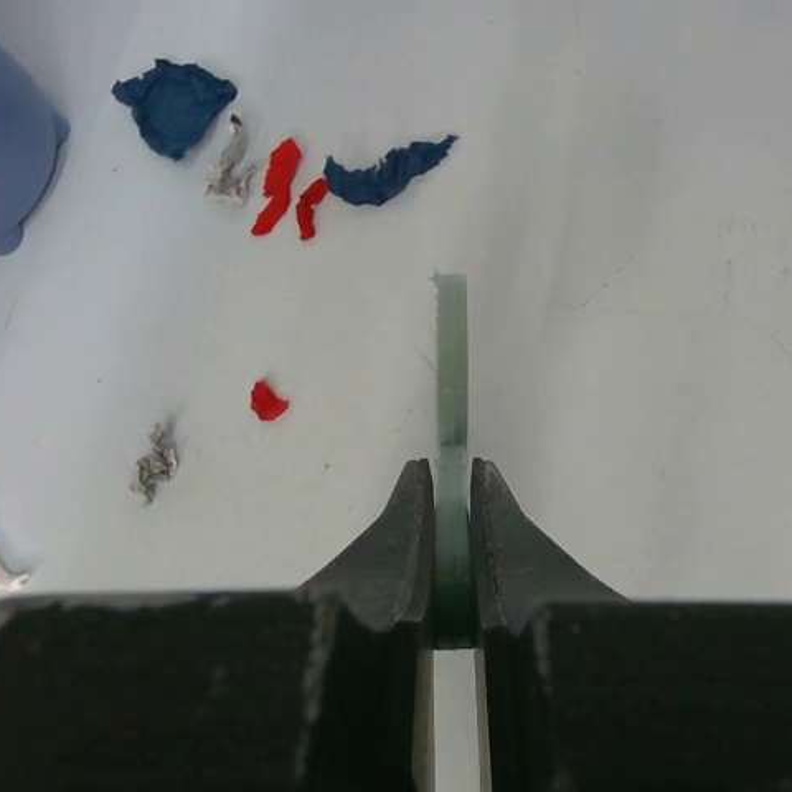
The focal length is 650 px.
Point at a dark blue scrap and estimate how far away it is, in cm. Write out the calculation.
Pixel: (177, 99)
Endpoints: (140, 130), (202, 68)
Apparent span = sqrt((202 - 140)^2 + (130 - 68)^2) = 88 px
Real span ≈ 7.8 cm
Depth = focal length * real span / apparent span = 650 * 7.8 / 88 = 57.6 cm
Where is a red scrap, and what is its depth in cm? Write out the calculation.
Pixel: (286, 157)
Endpoints: (267, 233), (290, 138)
Apparent span = sqrt((290 - 267)^2 + (233 - 138)^2) = 98 px
Real span ≈ 8.2 cm
Depth = focal length * real span / apparent span = 650 * 8.2 / 98 = 54.4 cm
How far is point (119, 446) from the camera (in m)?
0.497
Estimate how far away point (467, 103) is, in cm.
51.0
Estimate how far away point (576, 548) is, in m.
0.406
